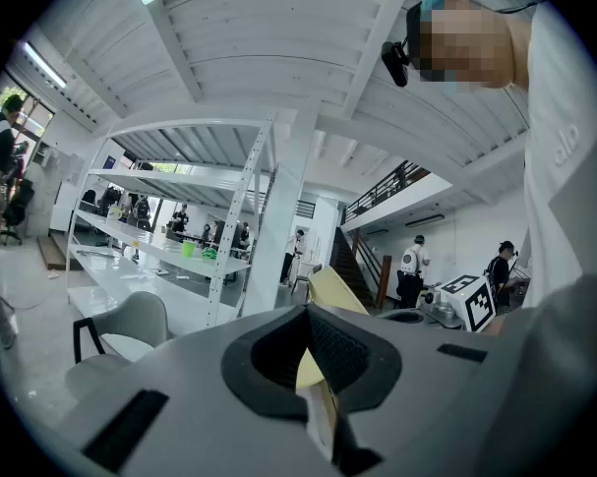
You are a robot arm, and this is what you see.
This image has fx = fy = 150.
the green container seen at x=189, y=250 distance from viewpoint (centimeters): 70.1
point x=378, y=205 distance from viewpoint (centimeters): 406.1
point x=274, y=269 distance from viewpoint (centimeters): 109.8
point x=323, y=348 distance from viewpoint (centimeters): 8.6
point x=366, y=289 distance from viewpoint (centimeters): 369.6
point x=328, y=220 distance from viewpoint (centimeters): 335.9
